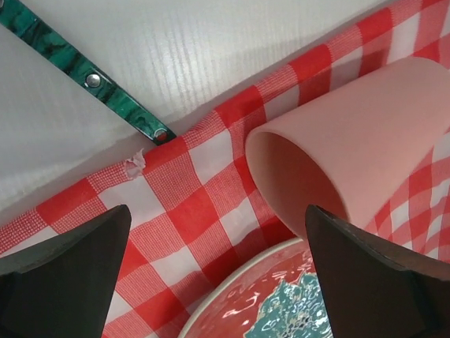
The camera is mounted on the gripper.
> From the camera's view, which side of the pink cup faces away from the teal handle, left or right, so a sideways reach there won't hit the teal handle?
right
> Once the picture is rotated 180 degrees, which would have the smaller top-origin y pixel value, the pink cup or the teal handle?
the pink cup
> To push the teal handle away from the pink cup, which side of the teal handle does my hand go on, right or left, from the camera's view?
right
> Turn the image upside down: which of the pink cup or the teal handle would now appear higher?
the pink cup
